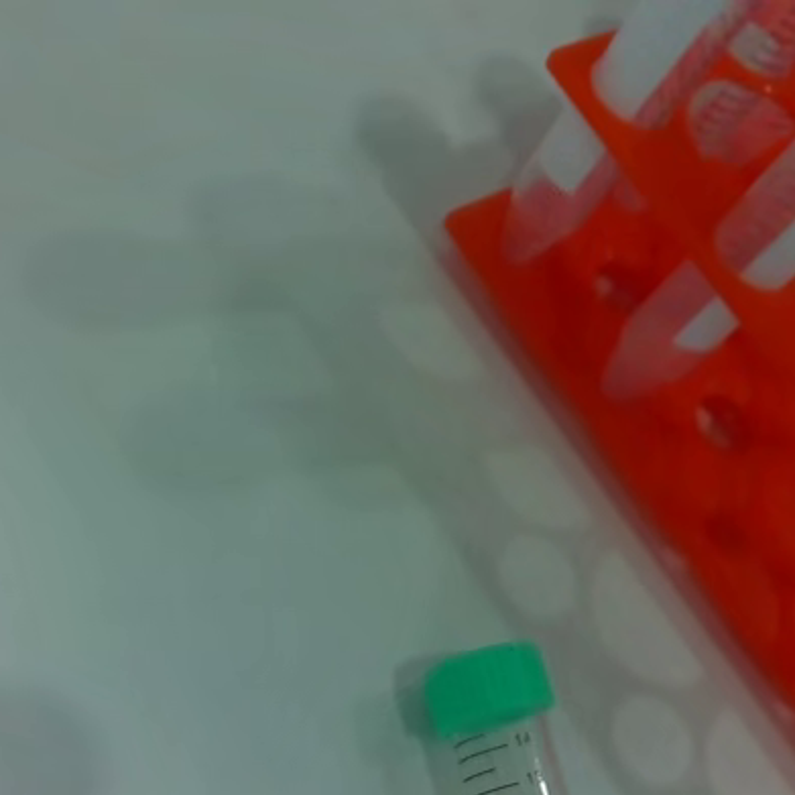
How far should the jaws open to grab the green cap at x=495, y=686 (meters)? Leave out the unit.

0.012

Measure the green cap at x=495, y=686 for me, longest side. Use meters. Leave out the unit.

0.020

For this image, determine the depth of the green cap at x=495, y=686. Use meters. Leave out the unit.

0.197

